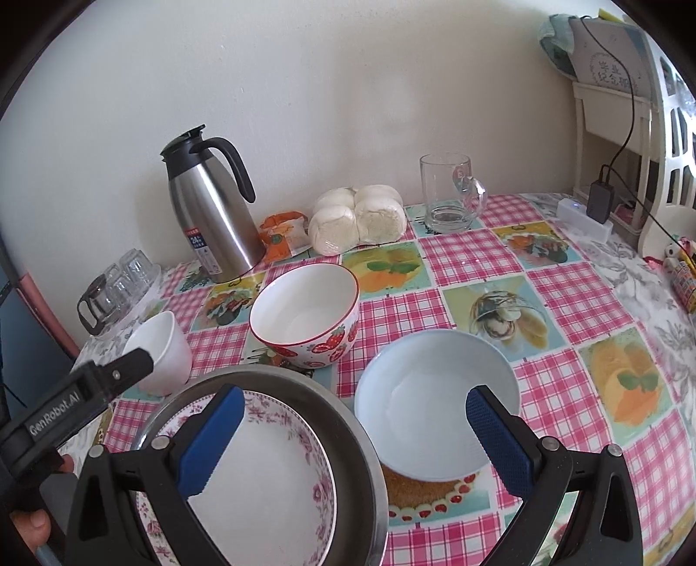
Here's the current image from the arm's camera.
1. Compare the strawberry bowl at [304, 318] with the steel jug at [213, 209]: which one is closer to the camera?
the strawberry bowl
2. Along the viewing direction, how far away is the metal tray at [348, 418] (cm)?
about 16.5 cm
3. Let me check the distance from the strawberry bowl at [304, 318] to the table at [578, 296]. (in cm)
about 34.7 cm
